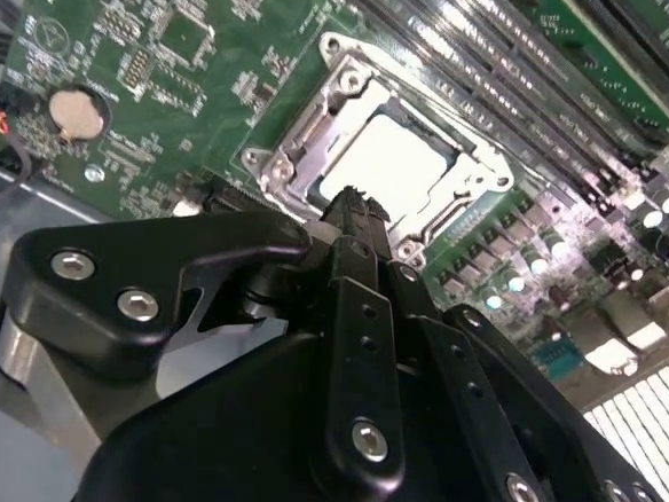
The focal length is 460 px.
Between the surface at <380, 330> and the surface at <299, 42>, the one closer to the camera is the surface at <380, 330>.
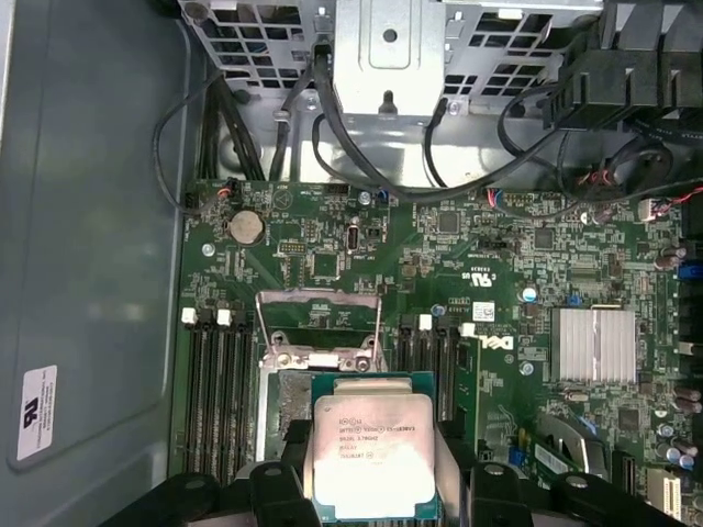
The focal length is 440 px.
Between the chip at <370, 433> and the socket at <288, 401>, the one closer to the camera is the chip.
